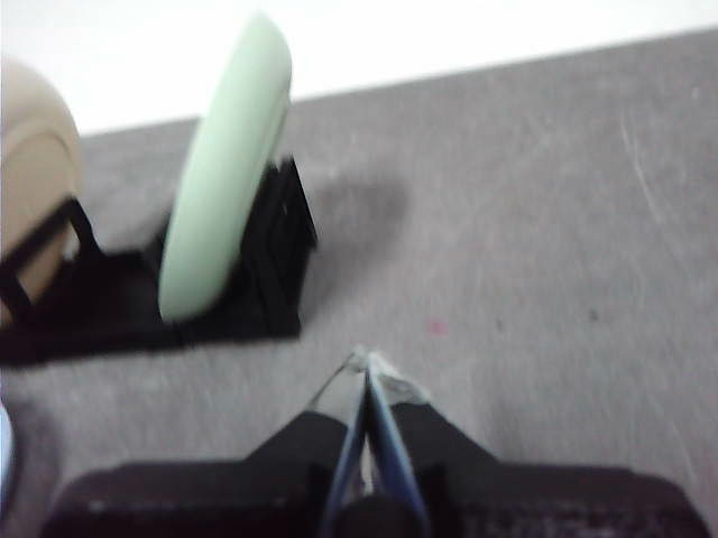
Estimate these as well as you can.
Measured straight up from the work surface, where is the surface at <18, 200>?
about 10.3 centimetres
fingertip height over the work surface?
about 11.9 centimetres
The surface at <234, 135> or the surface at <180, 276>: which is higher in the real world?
the surface at <234, 135>
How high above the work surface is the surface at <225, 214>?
about 10.9 centimetres
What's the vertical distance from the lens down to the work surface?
about 21.8 centimetres
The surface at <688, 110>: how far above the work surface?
about 0.0 centimetres
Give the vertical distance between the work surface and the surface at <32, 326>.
about 2.7 centimetres
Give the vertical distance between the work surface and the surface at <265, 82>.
about 15.3 centimetres
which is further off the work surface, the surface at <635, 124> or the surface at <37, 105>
the surface at <37, 105>
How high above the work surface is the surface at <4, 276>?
about 6.9 centimetres
